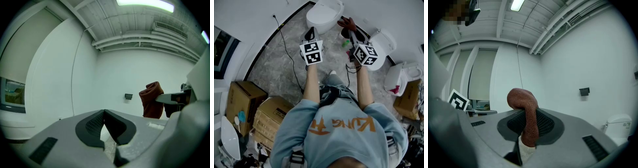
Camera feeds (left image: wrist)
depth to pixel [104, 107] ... 1.3 m.
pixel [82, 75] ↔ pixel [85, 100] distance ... 0.7 m.
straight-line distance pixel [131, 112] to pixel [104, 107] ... 0.8 m.
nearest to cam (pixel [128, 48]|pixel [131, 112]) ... Pixel [131, 112].
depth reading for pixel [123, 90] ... 1.2 m.
